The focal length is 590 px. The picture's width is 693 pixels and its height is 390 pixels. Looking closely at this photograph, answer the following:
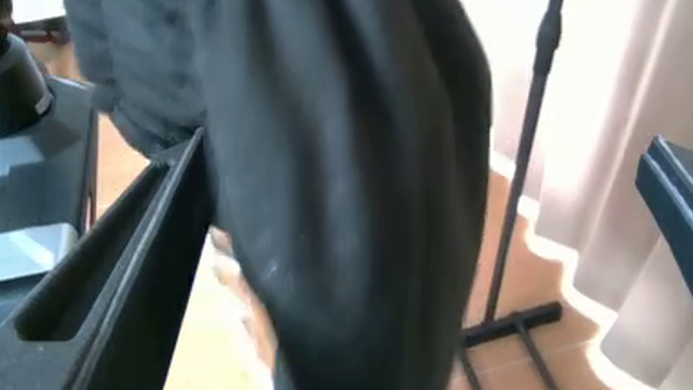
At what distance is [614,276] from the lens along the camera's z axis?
131.5 centimetres

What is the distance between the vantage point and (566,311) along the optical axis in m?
1.507

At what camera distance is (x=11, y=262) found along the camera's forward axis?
0.459 metres

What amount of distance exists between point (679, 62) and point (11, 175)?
0.965 meters

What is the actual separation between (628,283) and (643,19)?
0.597m

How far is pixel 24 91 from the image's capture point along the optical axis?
0.539 meters

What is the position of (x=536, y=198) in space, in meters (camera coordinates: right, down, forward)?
(0.533, 0.010, 1.592)

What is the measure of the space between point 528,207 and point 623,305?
0.435 metres

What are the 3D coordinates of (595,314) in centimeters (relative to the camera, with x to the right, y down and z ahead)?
(64.1, 30.7, 144.6)

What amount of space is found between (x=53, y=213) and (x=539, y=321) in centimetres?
127.3

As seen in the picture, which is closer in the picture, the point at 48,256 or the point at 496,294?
the point at 48,256

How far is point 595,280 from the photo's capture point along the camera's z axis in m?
1.405

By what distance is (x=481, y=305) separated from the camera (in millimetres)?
1483

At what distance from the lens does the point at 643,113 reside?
1052mm

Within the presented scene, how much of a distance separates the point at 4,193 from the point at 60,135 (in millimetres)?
75

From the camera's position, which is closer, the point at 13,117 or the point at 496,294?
the point at 13,117

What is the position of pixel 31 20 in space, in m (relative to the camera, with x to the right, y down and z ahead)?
(-1.243, -0.693, 2.366)

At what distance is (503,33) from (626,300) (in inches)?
29.14

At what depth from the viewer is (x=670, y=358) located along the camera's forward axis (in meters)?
1.163

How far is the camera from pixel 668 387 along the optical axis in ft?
3.644
